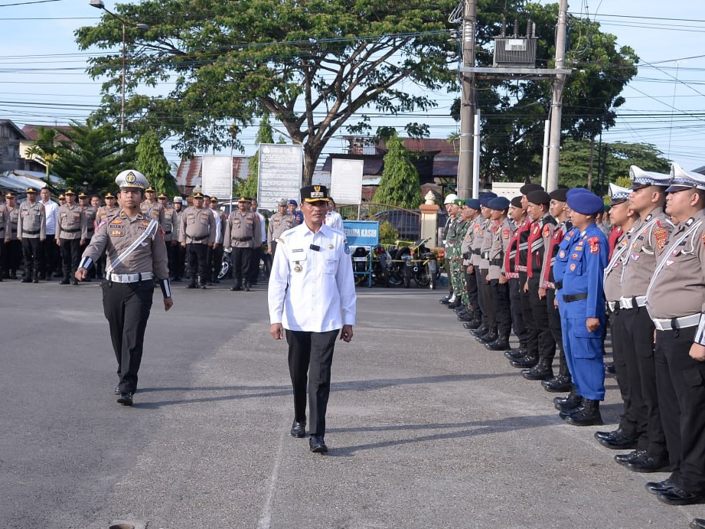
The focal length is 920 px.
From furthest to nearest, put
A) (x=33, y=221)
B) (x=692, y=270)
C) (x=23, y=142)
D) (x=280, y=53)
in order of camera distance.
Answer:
(x=23, y=142) > (x=280, y=53) > (x=33, y=221) > (x=692, y=270)

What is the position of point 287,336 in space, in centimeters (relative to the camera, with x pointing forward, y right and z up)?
(716, -51, -56)

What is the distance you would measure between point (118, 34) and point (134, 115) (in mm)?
3268

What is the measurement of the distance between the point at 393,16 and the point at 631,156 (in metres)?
22.3

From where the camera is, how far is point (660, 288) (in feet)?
19.7

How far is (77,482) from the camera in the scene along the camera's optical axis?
5.73m

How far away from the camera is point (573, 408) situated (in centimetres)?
834

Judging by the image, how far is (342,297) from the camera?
7.19 meters

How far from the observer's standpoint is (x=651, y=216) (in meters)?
6.77

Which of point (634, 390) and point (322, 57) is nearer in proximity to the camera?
point (634, 390)

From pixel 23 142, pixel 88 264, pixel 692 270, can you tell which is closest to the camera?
pixel 692 270

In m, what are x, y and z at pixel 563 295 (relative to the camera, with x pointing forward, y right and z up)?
(8.17, 1.86, -0.28)

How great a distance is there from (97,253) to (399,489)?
13.2ft

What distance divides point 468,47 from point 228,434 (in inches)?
762

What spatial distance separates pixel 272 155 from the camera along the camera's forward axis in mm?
23129

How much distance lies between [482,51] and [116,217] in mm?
31634

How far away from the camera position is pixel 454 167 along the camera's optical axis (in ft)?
180

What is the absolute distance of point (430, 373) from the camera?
10317mm

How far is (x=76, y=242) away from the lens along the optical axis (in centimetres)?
1985

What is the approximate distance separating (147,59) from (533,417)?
32.7 metres

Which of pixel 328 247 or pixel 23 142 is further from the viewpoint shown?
pixel 23 142

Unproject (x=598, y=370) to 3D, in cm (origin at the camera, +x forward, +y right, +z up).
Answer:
(792, 210, -91)

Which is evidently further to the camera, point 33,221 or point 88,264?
point 33,221
